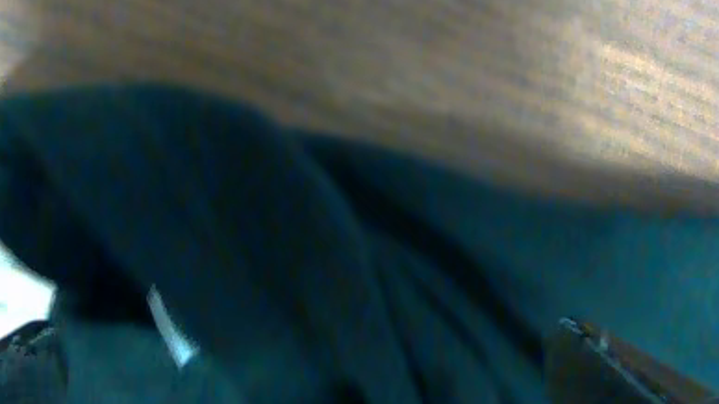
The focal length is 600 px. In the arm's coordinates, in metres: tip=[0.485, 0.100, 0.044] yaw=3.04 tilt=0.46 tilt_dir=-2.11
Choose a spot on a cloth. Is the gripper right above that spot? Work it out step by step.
Cloth: pixel (367, 278)
Going straight down, the gripper lands at: (267, 280)
Gap right in the image ≈ 0.024 m
Gap up in the image ≈ -0.001 m
Image right, in the arm's axes = (cos(yaw), sin(yaw)) = (cos(3.04), sin(3.04)) = (-0.995, 0.101)
Image up, in the arm's axes = (-sin(yaw), cos(yaw)) = (-0.101, -0.995)
Move = gap right × image right + gap up × image up = 0.024 × (-0.995, 0.101) + (-0.001) × (-0.101, -0.995) = (-0.024, 0.003) m
Goal = tip + move = (0.485, 0.100) + (-0.024, 0.003) = (0.461, 0.103) m
Length of the move = √((-0.024)² + 0.003²) = 0.024 m
Lined up (within 0.02 m)? 0.024 ≥ 0.02, so no
